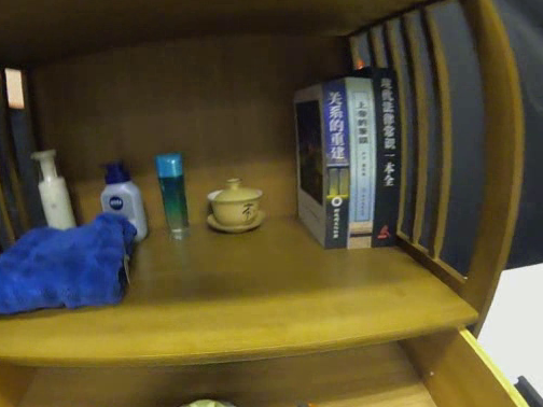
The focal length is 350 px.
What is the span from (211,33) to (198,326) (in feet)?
1.69

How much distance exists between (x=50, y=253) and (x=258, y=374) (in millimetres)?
301

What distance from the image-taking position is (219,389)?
1.152 ft

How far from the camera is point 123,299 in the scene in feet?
1.13

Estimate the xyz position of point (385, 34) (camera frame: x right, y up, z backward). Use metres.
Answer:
(0.167, 0.279, -0.422)

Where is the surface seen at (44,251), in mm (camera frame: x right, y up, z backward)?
(-260, -53, -344)

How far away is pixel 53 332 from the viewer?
0.899 feet

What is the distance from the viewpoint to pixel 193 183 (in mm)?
592

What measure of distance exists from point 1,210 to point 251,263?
0.36 meters

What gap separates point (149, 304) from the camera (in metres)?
0.34

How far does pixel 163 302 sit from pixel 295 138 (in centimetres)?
39.1

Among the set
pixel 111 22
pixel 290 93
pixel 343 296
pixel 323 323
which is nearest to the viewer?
pixel 323 323

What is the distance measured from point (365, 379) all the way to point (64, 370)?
1.307ft

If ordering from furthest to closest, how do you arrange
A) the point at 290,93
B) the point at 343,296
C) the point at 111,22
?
the point at 290,93
the point at 111,22
the point at 343,296

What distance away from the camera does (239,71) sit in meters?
0.56

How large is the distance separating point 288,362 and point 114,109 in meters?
0.52

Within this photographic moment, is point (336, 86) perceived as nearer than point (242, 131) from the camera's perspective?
Yes

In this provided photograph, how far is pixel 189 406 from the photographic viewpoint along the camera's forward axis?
29.7cm

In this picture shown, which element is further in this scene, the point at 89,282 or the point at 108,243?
the point at 108,243

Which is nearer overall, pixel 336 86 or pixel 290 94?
pixel 336 86

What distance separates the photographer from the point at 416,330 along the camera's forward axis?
0.29 meters

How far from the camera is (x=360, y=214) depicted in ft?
1.52

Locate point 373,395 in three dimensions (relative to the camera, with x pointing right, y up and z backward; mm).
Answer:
(130, -244, -340)
